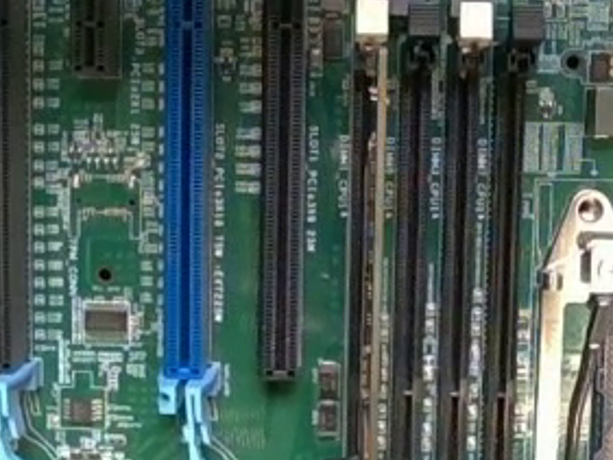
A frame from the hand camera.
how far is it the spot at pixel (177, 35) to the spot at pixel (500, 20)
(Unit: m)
0.070 metres
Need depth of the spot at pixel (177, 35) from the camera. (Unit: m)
0.179 metres
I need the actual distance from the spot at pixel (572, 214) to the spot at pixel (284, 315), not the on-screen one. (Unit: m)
0.068 metres
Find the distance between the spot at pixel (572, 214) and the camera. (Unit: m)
0.191 metres
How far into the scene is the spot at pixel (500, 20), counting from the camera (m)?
0.185 metres
